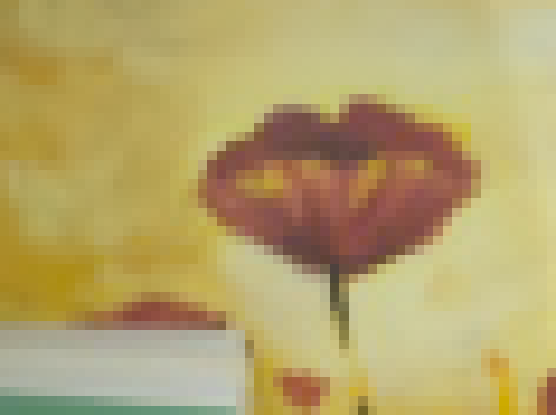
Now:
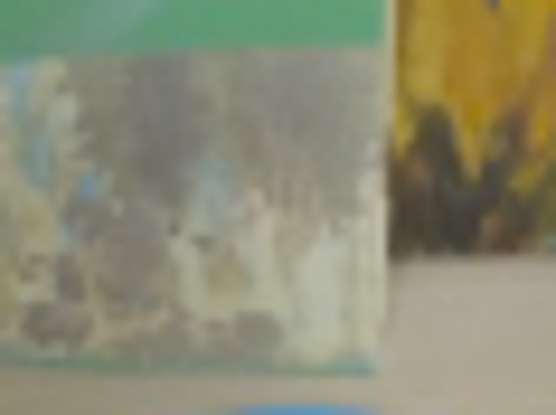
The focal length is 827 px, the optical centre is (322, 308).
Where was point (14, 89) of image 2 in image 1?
out of view
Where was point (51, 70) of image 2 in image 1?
out of view
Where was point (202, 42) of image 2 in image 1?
out of view
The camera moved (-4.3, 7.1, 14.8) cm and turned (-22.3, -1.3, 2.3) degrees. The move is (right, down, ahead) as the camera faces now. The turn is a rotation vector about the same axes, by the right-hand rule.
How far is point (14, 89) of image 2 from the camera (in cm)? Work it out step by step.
Same point in image 1: out of view, so can't triangulate
Estimated depth ~ 23.8 cm
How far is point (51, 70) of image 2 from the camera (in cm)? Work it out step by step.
Same point in image 1: out of view, so can't triangulate
Estimated depth ~ 23.4 cm
